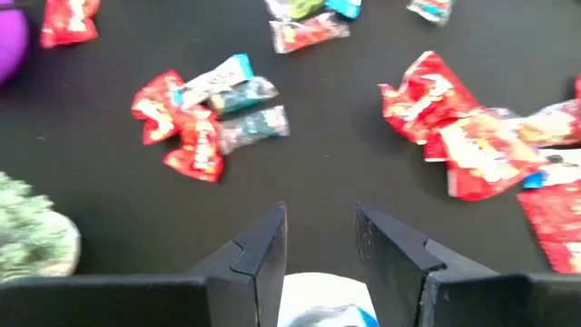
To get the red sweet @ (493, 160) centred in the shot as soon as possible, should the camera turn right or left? right
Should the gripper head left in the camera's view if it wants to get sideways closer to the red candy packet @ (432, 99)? no
